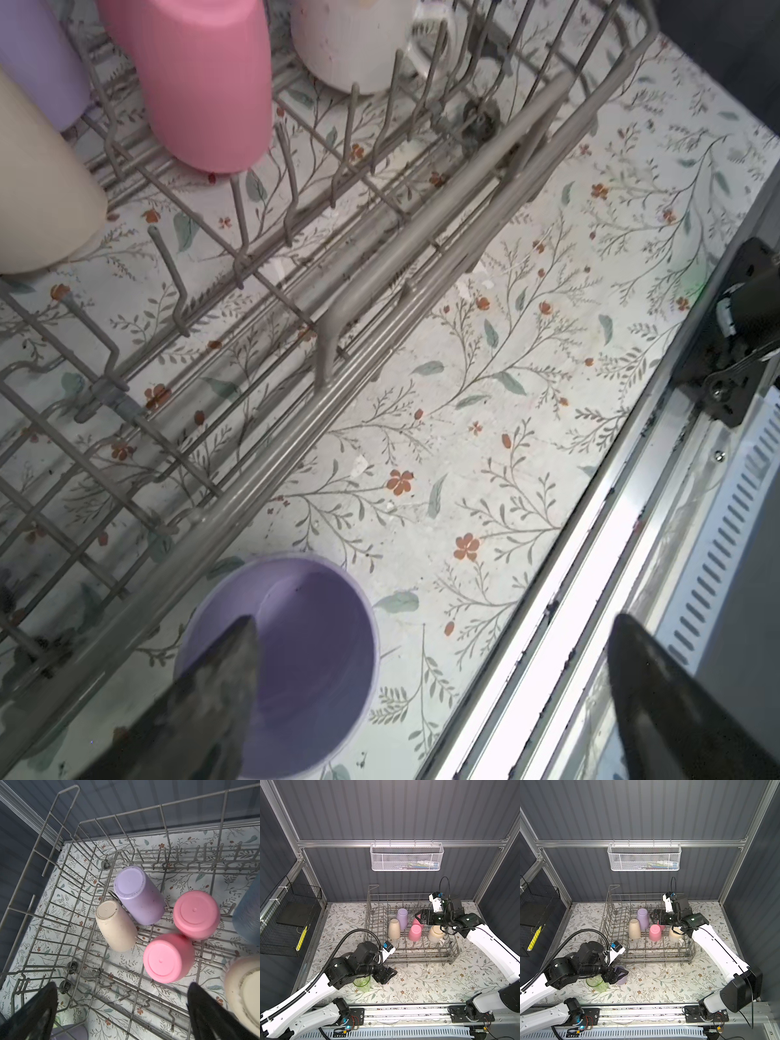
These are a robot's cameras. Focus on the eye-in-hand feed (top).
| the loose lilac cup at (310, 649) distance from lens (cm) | 26.7 |
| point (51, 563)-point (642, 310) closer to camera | point (51, 563) |
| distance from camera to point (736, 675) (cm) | 30.1 |
